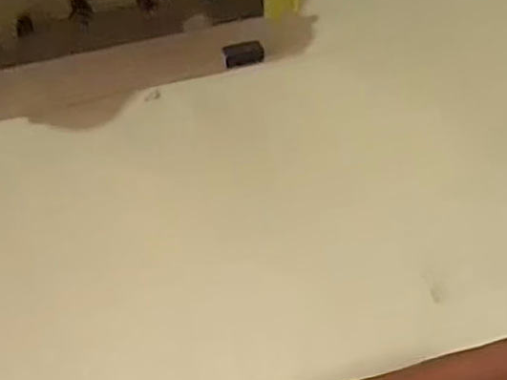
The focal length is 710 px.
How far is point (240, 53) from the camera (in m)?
0.399
